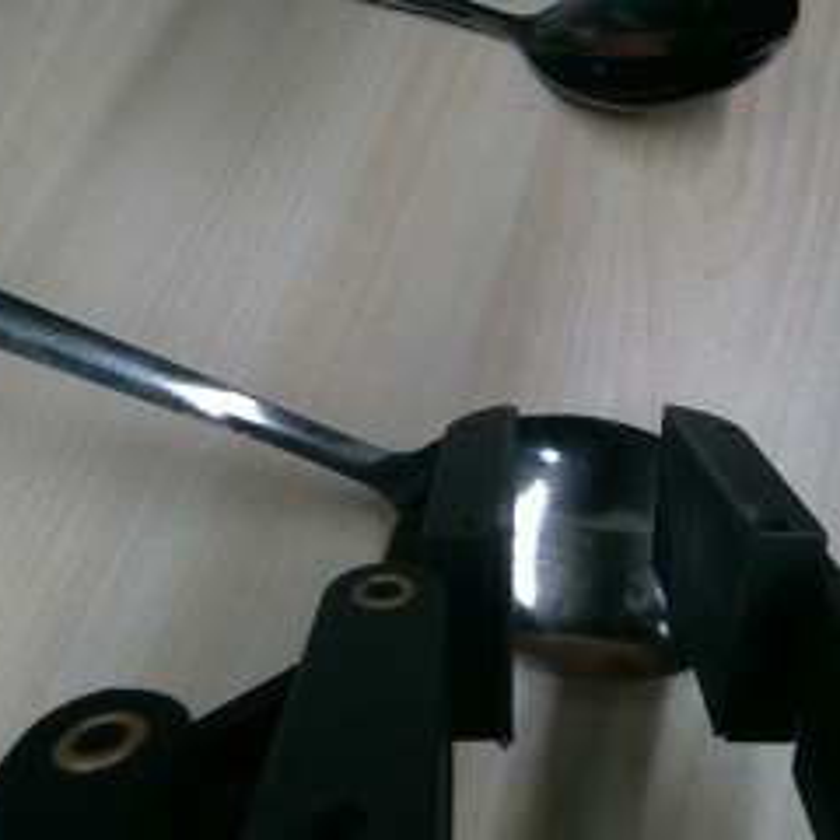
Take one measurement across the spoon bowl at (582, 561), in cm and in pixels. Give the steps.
Physical size ≈ 3.2 cm
Edge pixels: (596, 418), (596, 673)
Apparent size = 673 - 418 = 255 px
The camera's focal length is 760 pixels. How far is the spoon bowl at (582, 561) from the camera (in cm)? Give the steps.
Distance = focal length * physical size / apparent size = 760 * 3.2 / 255 = 9.5 cm
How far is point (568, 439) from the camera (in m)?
0.10
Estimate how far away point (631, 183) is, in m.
0.14
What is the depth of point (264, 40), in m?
0.15
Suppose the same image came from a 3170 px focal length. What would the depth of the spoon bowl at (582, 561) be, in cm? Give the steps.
Distance = focal length * physical size / apparent size = 3170 * 3.2 / 255 = 39.8 cm
